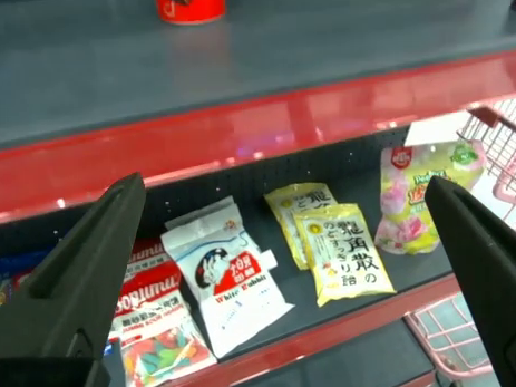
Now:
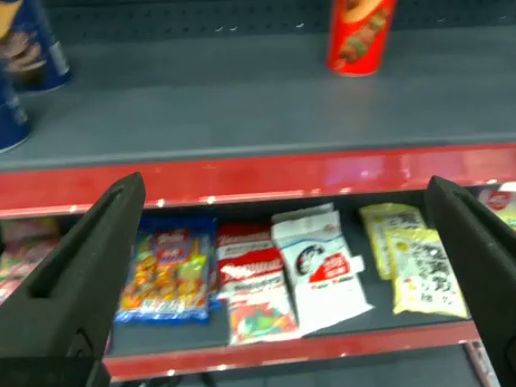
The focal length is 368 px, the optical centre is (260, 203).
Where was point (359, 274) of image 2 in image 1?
[272, 271]
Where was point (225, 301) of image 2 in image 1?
[116, 341]
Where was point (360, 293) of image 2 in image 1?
[277, 293]
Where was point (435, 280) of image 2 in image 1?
[355, 258]
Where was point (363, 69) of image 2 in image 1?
[207, 12]
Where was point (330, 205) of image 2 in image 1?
[229, 199]
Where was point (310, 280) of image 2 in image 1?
[215, 291]
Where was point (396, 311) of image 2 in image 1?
[320, 304]
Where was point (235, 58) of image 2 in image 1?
[34, 21]
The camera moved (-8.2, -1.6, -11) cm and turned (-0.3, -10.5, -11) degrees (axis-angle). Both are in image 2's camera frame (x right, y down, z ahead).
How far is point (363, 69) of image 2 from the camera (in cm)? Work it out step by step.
Match in image 1: (207, 12)
Lens distortion: small
Without the rotation = (207, 12) rotated by (0.3, 10.5, 11) degrees = (312, 9)
Parallax in y = 9 - 69 = -60 px
Pixels from centre = 9 - 203 = -194 px
Depth = (focal length * move down - pixels from centre * move ahead) / parallax = (368 * (-1.6) - (-194) * (-11)) / (-60) = (-588.8 - 2134) / (-60) = -2722.8 / (-60) = 45.4 cm
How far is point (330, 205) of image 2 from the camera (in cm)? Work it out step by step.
Match in image 1: (229, 199)
Lens distortion: small
Without the rotation = (229, 199) rotated by (0.3, 10.5, 11) degrees = (298, 198)
Parallax in x = 298 - 330 = -32 px
Pixels from centre = 298 - 260 = 38 px
Depth = (focal length * move right - pixels from centre * move ahead) / parallax = (368 * (-8.2) - 38 * (-11)) / (-32) = (-3017.6 - (-418)) / (-32) = -2599.6 / (-32) = 81.2 cm
